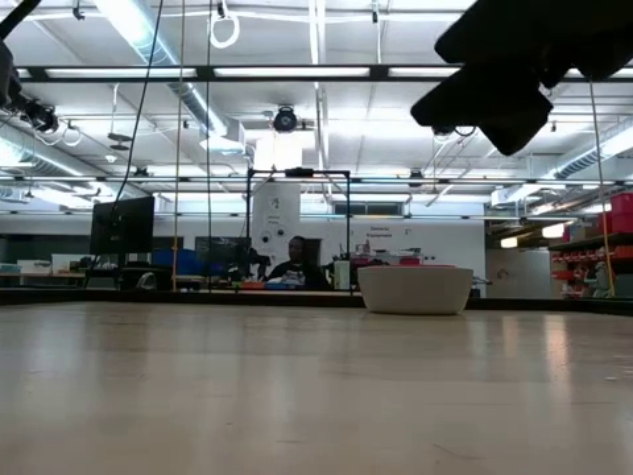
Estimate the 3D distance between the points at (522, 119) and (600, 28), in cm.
6.3
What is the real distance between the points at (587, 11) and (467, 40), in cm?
4.3
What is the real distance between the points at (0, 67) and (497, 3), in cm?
25.1
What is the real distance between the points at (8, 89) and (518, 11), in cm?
26.9
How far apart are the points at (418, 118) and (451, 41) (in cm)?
4.5
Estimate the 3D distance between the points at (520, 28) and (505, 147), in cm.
11.8
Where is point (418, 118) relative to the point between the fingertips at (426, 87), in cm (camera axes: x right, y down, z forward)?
0.1, 0.8, 1.8
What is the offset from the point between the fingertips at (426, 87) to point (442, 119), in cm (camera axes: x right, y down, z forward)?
1.2, 0.9, 1.9
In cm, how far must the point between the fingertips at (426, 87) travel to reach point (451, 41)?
2.5
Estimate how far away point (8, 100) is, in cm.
25.7
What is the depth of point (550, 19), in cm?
16.1
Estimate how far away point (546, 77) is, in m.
0.234
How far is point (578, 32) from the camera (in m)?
0.167
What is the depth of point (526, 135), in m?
0.255
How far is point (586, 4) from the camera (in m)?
0.159
